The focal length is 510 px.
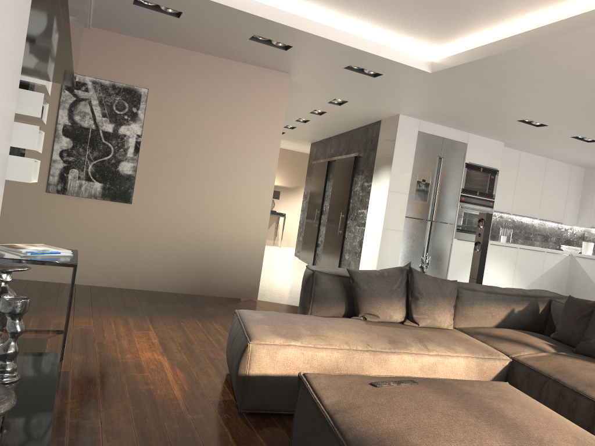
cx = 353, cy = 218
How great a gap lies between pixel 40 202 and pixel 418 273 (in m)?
3.77

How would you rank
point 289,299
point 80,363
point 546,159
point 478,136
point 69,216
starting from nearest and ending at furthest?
point 80,363 → point 69,216 → point 289,299 → point 478,136 → point 546,159

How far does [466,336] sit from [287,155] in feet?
34.1

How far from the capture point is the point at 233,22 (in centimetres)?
422

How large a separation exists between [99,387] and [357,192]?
562 cm

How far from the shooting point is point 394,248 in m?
6.91

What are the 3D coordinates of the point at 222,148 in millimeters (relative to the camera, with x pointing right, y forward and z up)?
(-1387, 5397, 735)

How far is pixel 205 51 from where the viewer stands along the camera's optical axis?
17.1ft

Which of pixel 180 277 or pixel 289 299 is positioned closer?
pixel 180 277

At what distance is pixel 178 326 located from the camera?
160 inches

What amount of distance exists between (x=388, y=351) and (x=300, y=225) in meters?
8.50

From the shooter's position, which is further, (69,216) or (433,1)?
(69,216)

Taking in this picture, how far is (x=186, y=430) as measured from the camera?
2.31m

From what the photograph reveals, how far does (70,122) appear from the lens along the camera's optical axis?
4905mm

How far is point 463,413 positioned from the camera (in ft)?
5.91

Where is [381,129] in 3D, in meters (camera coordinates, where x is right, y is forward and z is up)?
(0.40, 7.33, 1.27)

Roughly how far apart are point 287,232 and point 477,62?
376 inches

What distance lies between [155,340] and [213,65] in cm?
300

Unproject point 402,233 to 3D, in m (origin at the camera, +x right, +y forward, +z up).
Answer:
(0.66, 6.96, -0.21)

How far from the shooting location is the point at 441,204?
7.22m

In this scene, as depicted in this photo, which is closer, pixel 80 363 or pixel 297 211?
pixel 80 363

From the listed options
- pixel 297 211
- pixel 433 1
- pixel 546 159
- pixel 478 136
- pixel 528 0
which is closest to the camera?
pixel 528 0

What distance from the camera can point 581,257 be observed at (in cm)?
837
